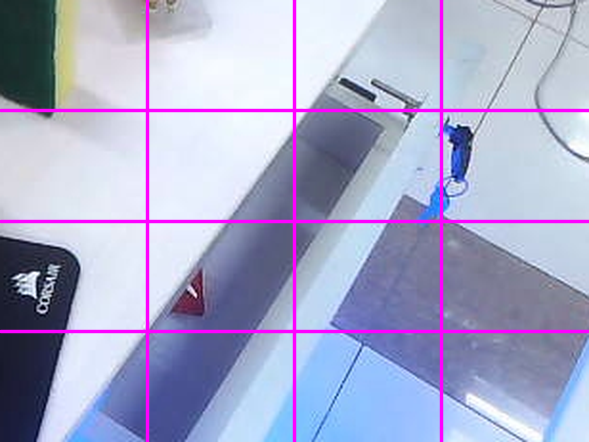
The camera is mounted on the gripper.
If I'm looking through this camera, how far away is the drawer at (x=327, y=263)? 53.3 cm
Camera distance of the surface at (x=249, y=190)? 51.7 cm
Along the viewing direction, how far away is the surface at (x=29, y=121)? 50.5 cm
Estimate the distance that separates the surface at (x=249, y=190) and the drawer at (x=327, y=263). 6.6 cm
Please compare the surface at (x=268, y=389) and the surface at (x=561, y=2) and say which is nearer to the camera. the surface at (x=268, y=389)
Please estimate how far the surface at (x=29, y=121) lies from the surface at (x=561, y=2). 158.4 cm
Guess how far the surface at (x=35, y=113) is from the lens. 50.9 cm
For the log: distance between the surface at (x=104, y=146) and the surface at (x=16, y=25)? 8.8 cm
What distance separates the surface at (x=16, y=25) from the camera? 45.8 cm
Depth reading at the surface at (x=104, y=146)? 50.8 cm
